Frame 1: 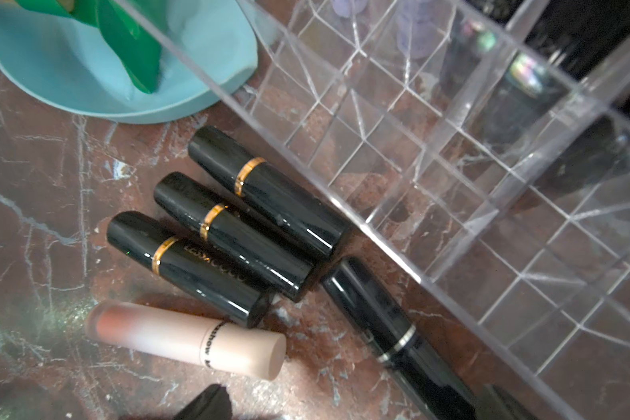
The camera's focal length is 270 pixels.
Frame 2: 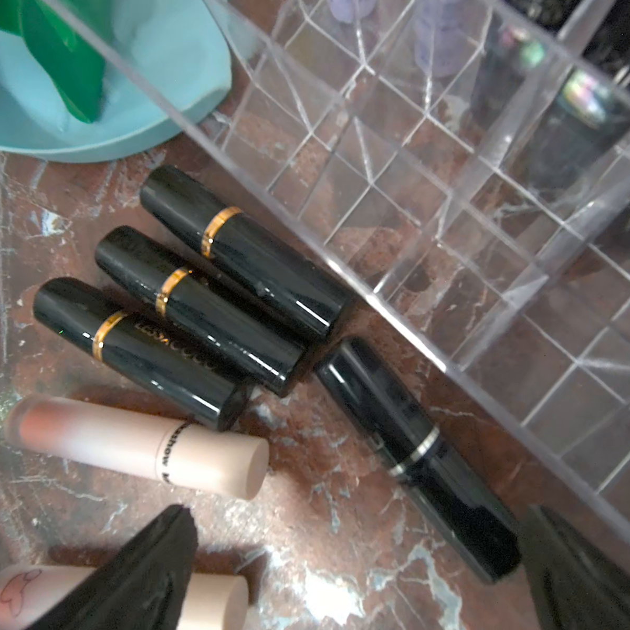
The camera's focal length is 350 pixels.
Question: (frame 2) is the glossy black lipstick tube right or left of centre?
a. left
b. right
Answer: a

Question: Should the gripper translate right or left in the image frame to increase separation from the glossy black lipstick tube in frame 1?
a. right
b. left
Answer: a

